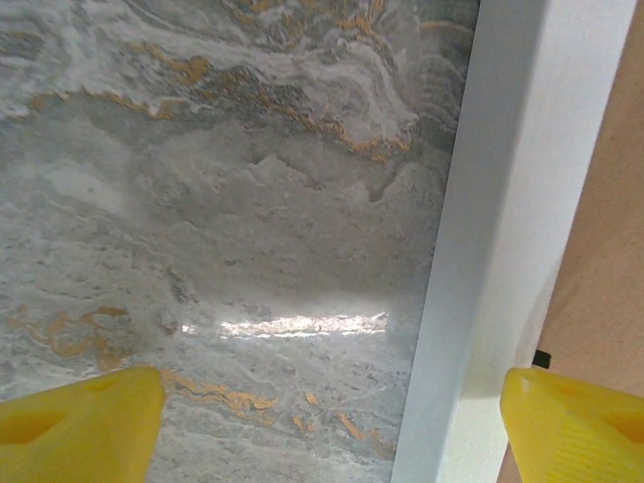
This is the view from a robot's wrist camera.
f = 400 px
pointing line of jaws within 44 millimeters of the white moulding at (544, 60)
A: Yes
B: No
B
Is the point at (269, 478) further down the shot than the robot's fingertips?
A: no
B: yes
B
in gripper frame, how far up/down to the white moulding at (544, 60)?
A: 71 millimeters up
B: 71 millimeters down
A
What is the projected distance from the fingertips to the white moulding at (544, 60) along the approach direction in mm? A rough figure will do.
13 millimeters.
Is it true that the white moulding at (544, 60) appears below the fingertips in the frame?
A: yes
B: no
B
